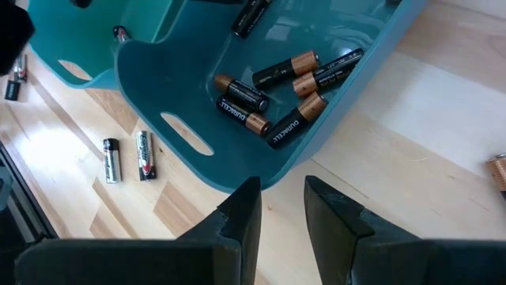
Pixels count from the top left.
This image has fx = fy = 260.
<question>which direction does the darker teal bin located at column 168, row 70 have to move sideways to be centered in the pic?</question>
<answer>Right.</answer>
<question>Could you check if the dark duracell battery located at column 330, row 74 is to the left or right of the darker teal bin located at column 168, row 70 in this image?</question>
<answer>Right.</answer>
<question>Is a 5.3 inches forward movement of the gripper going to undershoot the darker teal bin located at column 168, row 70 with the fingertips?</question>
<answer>No.</answer>
